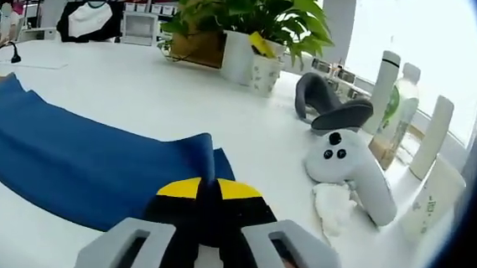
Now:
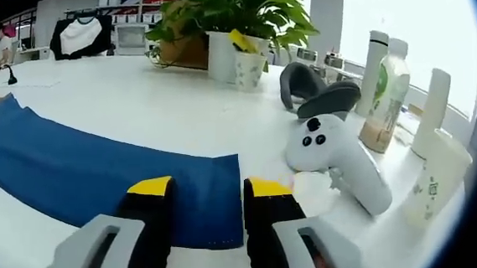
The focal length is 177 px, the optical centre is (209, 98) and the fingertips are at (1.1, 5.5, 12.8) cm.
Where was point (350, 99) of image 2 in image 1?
[365, 116]
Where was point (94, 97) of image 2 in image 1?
[105, 85]
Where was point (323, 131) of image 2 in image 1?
[344, 146]
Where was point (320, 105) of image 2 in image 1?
[336, 119]
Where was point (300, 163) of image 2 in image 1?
[321, 175]
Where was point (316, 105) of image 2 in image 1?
[332, 118]
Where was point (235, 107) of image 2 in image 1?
[250, 110]
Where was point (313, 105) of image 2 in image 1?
[330, 118]
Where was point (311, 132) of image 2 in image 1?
[332, 146]
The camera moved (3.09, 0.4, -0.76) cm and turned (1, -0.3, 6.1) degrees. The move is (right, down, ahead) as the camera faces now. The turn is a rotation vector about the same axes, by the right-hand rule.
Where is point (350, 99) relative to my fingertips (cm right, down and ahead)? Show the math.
Same point in image 1: (365, 116)
Lens distortion: too large to triangulate
Estimated depth ≈ 18.8 cm
Right of the camera ≈ 19.6 cm
Down from the camera ≈ 0.1 cm
From the fingertips = (right, down, depth) − fingertips = (19.6, 0.1, 18.8) − (1.1, 5.5, 12.8) = (18.5, -5.4, 6.0) cm
Between the fingers? no
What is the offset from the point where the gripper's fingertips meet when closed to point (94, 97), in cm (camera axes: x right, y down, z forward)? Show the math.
Same point in image 1: (105, 85)
Lens distortion: too large to triangulate
Estimated depth ≈ 26.8 cm
Right of the camera ≈ -20.6 cm
Down from the camera ≈ -0.2 cm
From the fingertips = (right, down, depth) − fingertips = (-20.6, -0.2, 26.8) − (1.1, 5.5, 12.8) = (-21.7, -5.7, 14.0) cm
Between the fingers? no
